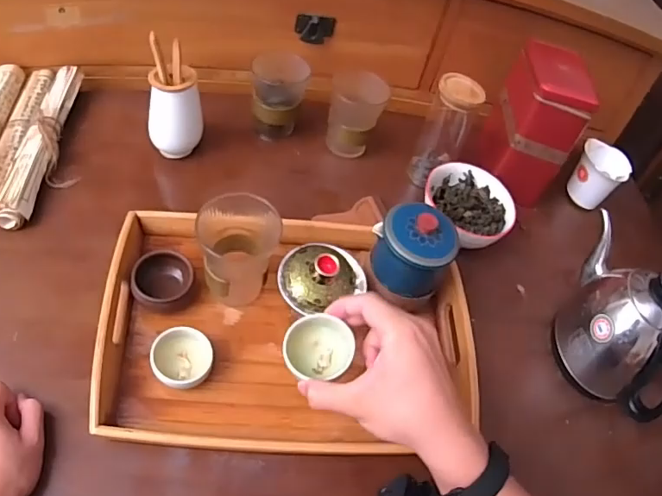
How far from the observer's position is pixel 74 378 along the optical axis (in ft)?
1.464

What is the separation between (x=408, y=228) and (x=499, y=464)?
0.224 metres

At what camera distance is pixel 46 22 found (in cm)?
62.2

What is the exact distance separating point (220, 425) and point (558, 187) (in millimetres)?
596

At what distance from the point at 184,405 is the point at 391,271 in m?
0.235

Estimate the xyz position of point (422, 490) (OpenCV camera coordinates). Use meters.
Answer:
(0.075, 0.183, 0.374)

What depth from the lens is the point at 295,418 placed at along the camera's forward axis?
0.474m

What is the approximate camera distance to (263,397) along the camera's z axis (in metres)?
0.483

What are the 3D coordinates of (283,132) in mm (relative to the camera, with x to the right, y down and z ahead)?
(-61, -157, 708)

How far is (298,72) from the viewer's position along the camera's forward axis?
25.13 inches

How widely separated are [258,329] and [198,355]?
73mm

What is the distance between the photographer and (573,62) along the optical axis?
2.019 ft

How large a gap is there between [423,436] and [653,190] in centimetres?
166.9

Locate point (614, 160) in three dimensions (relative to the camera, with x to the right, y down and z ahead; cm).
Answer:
(42.0, -13.5, 69.9)

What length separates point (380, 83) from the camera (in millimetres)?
655

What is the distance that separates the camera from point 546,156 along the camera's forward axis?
65.0cm

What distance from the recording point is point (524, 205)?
2.340 feet

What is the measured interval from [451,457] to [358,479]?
13.5 cm
